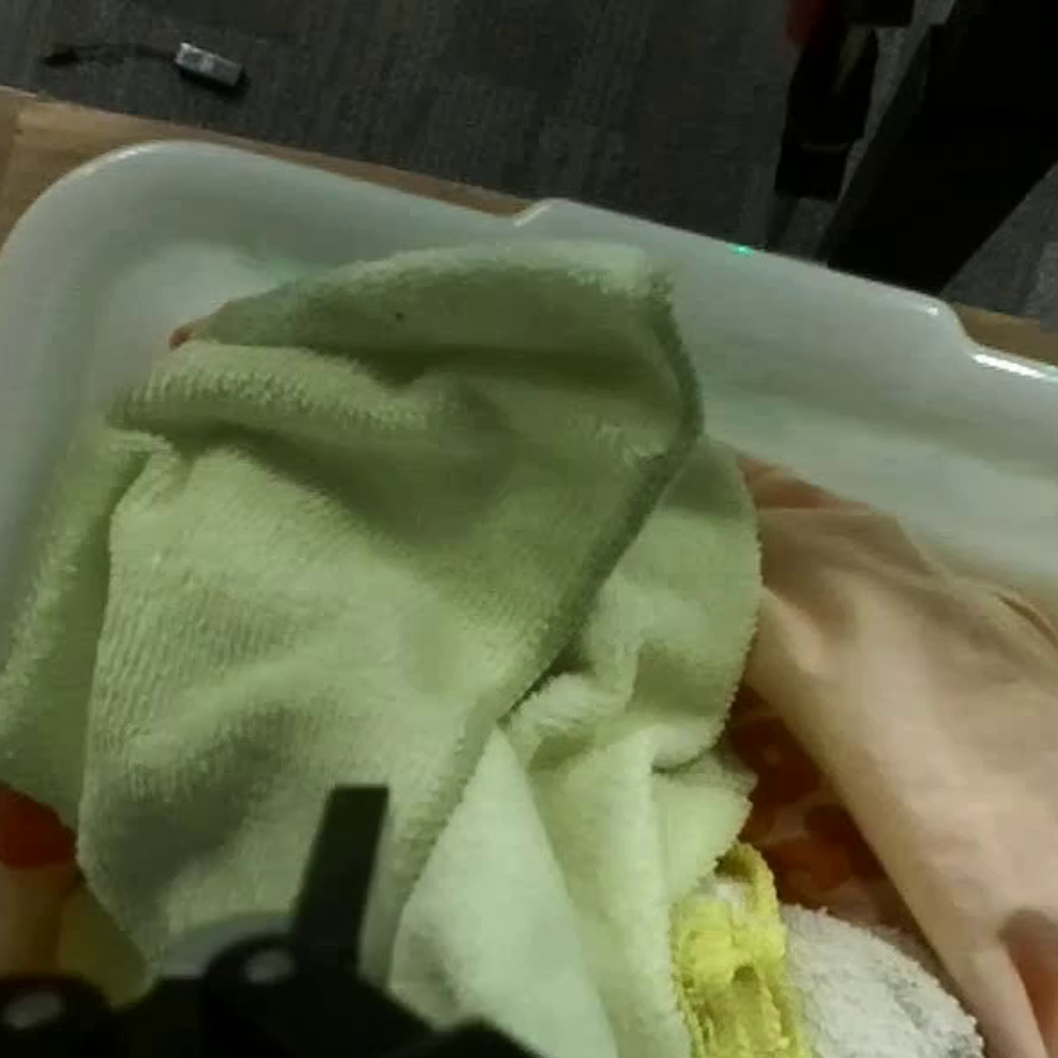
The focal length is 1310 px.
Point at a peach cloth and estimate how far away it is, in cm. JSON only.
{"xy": [944, 699], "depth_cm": 26.3}
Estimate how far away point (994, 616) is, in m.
0.277
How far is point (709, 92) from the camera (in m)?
1.325
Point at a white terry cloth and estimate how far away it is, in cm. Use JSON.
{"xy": [881, 1021], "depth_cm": 25.0}
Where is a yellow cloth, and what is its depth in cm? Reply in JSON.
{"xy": [745, 1003], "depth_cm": 23.4}
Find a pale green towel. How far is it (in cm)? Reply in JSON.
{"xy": [407, 591], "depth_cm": 24.6}
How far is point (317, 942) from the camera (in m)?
0.122
